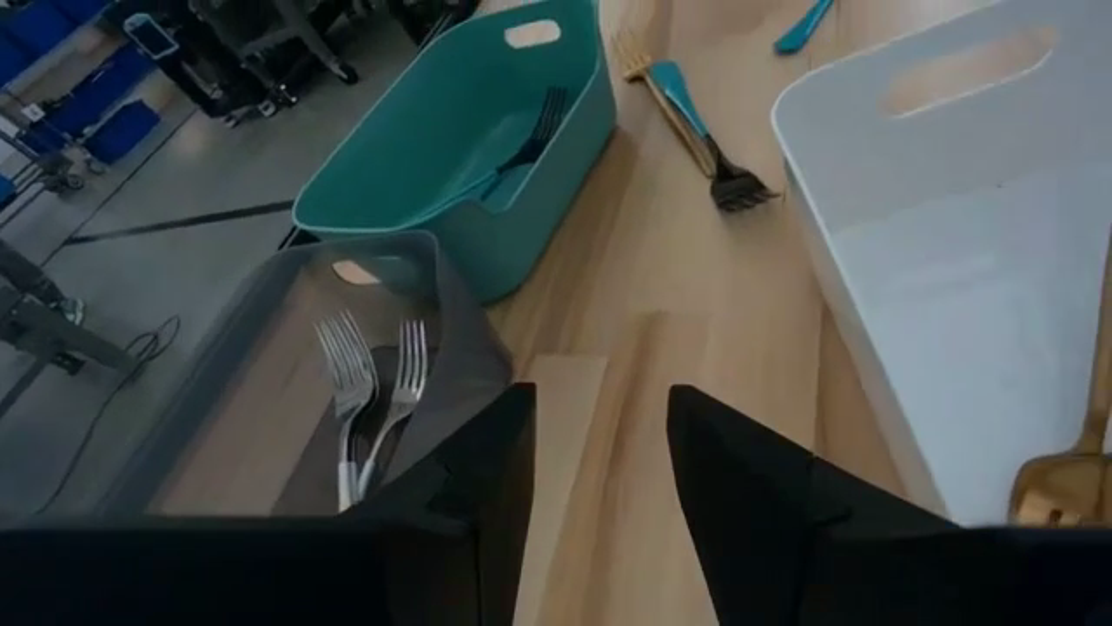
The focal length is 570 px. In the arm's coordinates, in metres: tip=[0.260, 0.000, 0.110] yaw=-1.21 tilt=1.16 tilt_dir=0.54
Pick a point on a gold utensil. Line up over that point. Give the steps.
Gold utensil: at (1060, 487)
Where the gripper would land: (723, 603)
Offset right in the picture ~ 0.100 m
Offset up in the picture ~ 0.013 m
Picture right, in the arm's axes = (cos(yaw), sin(yaw)) = (cos(-1.21), sin(-1.21)) = (0.353, -0.936)
Picture up, in the arm's axes = (-sin(yaw), cos(yaw)) = (0.936, 0.353)
Move = offset right * picture right + offset up * picture up = 0.100 * (0.353, -0.936) + 0.013 * (0.936, 0.353) = (0.047, -0.089) m
Target = tip + move = (0.260, 0.000) + (0.047, -0.089) = (0.307, -0.089) m
Length of the move = sqrt(0.047**2 + (-0.089)**2) = 0.101 m
Already lined up (within 0.02 m)? 0.101 >= 0.02, so no
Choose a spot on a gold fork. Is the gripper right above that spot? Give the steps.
Gold fork: at (635, 59)
Where the gripper would land: (723, 603)
Offset right in the picture ~ 0.013 m (as if seen from straight overhead; perspective puts the point's pixel left of the landing spot)
Offset up in the picture ~ 0.378 m
Picture right, in the arm's axes = (cos(yaw), sin(yaw)) = (cos(-1.21), sin(-1.21)) = (0.353, -0.936)
Picture up, in the arm's axes = (-sin(yaw), cos(yaw)) = (0.936, 0.353)
Move = offset right * picture right + offset up * picture up = 0.013 * (0.353, -0.936) + 0.378 * (0.936, 0.353) = (0.358, 0.121) m
Target = tip + move = (0.260, 0.000) + (0.358, 0.121) = (0.618, 0.121) m
Length of the move = sqrt(0.358**2 + 0.121**2) = 0.378 m
Lined up (within 0.02 m)? 0.378 >= 0.02, so no
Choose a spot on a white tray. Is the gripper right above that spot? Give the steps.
White tray: at (951, 192)
Where the gripper would land: (723, 603)
Offset right in the picture ~ 0.128 m
Offset up in the picture ~ 0.142 m
Picture right, in the arm's axes = (cos(yaw), sin(yaw)) = (cos(-1.21), sin(-1.21)) = (0.353, -0.936)
Picture up, in the arm's axes = (-sin(yaw), cos(yaw)) = (0.936, 0.353)
Move = offset right * picture right + offset up * picture up = 0.128 * (0.353, -0.936) + 0.142 * (0.936, 0.353) = (0.178, -0.070) m
Target = tip + move = (0.260, 0.000) + (0.178, -0.070) = (0.438, -0.070) m
Length of the move = sqrt(0.178**2 + (-0.070)**2) = 0.191 m
Lined up (within 0.02 m)? 0.191 >= 0.02, so no
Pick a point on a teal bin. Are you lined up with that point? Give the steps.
Teal bin: at (445, 127)
Where the gripper would land: (723, 603)
Offset right in the picture ~ -0.132 m
Offset up in the picture ~ 0.335 m
Picture right, in the arm's axes = (cos(yaw), sin(yaw)) = (cos(-1.21), sin(-1.21)) = (0.353, -0.936)
Picture up, in the arm's axes = (-sin(yaw), cos(yaw)) = (0.936, 0.353)
Move = offset right * picture right + offset up * picture up = -0.132 * (0.353, -0.936) + 0.335 * (0.936, 0.353) = (0.267, 0.242) m
Target = tip + move = (0.260, 0.000) + (0.267, 0.242) = (0.527, 0.242) m
Length of the move = sqrt(0.267**2 + 0.242**2) = 0.360 m
Lined up (within 0.02 m)? 0.360 >= 0.02, so no
